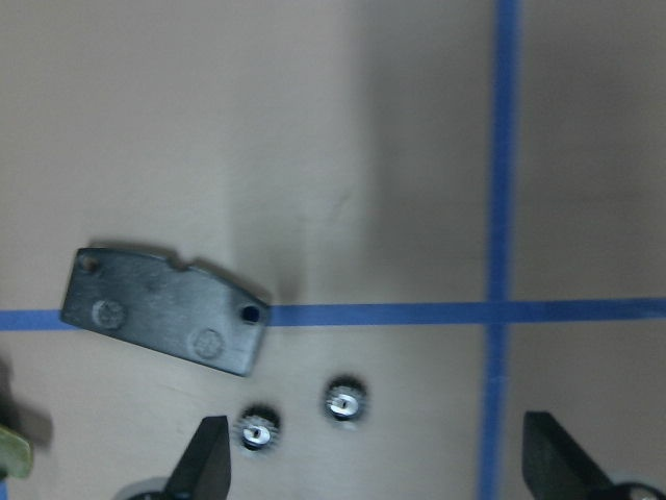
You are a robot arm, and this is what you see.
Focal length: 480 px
the surface at <600, 461> camera distance: 0.229 m
the surface at <264, 284> z-depth: 0.222 m
camera depth of the surface at <478, 58>: 0.205 m
the surface at <326, 356> depth value: 0.226 m
camera depth of the surface at <249, 280>: 0.222 m
the surface at <66, 149> camera distance: 0.216 m
real distance the surface at <66, 149> to the surface at <478, 58>: 0.185 m
the surface at <61, 106> distance from lens: 0.213 m
